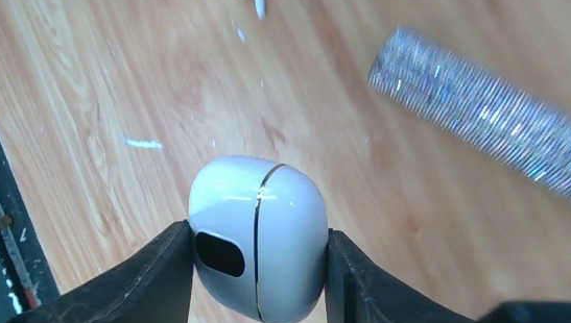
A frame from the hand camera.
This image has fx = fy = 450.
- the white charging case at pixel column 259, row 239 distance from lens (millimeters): 119
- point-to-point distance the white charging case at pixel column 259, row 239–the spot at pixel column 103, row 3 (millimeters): 296
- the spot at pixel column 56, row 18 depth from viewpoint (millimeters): 350
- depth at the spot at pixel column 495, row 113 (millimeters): 252
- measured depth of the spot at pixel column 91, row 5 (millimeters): 346
